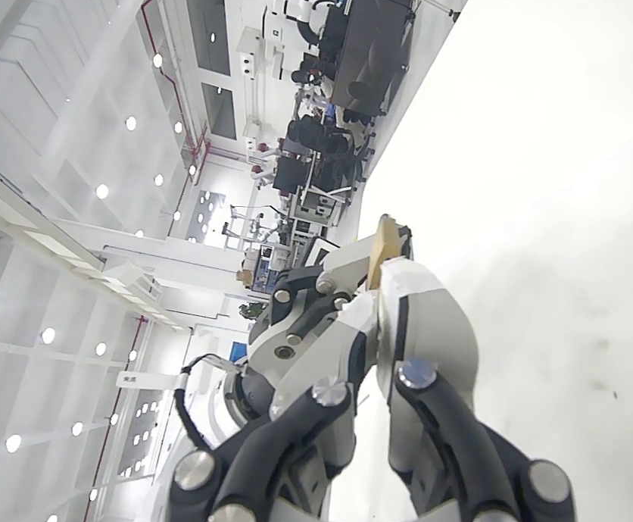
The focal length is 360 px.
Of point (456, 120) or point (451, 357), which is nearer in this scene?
point (451, 357)

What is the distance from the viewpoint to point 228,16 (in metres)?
5.31

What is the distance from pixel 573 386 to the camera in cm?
14.1

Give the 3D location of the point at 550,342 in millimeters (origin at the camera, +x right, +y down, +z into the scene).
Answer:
(112, 38, 159)

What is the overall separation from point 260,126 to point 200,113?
1129 mm

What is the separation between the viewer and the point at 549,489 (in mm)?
59

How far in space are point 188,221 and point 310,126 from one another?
112.98 inches

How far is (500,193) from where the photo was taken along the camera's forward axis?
0.757ft

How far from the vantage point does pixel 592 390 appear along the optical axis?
13.1cm

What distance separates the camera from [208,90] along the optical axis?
20.852 ft

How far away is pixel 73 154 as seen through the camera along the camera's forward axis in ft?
14.07

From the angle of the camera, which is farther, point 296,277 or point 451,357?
point 296,277

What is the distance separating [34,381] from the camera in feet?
13.98

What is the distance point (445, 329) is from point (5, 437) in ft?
17.79

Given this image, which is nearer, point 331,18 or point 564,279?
point 564,279

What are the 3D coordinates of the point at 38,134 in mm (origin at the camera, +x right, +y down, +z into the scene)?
(-2622, -1203, 3621)

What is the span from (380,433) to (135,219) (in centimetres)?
605.8

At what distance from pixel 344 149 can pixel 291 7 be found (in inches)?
62.52

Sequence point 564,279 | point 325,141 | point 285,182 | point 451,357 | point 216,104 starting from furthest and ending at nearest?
1. point 216,104
2. point 285,182
3. point 325,141
4. point 564,279
5. point 451,357

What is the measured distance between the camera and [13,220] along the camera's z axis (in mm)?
3471

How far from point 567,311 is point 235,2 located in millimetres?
6211

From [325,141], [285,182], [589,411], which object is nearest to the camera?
[589,411]

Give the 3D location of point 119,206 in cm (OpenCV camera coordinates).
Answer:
(-271.5, -77.2, 532.1)
